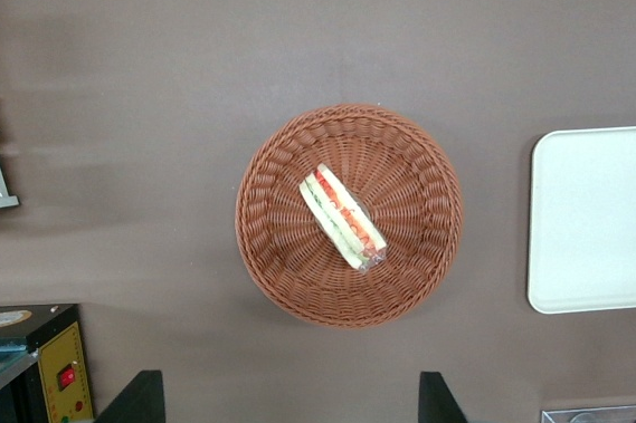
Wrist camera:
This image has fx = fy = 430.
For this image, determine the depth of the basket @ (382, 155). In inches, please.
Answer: roughly 22.9 inches
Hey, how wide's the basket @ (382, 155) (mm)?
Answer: roughly 288 millimeters
